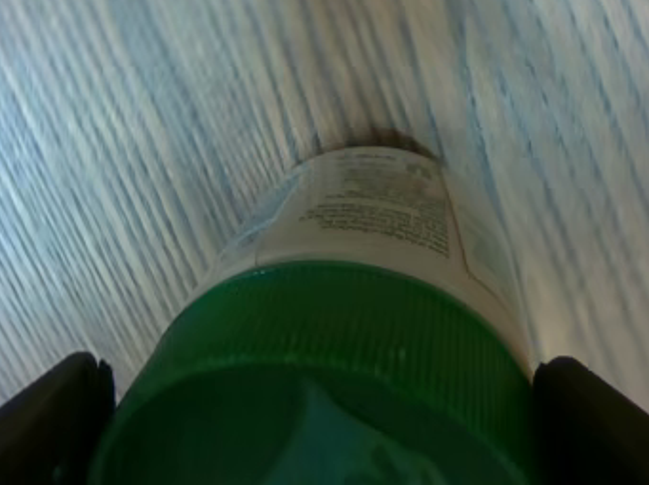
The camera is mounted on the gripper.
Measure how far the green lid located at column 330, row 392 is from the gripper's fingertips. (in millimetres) 28 millimetres.
